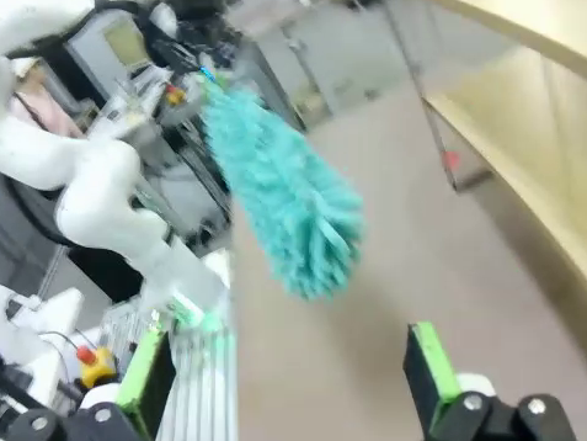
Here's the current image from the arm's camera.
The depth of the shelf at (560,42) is 181 millimetres.
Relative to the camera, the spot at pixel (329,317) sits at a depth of 601 millimetres.
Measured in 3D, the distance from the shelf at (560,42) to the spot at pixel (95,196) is 723 millimetres.
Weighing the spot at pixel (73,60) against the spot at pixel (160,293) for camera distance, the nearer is the spot at pixel (160,293).
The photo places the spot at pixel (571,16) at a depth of 193 millimetres.
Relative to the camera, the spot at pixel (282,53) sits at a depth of 3824 millimetres.
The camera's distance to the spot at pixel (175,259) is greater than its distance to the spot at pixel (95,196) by 153 millimetres.
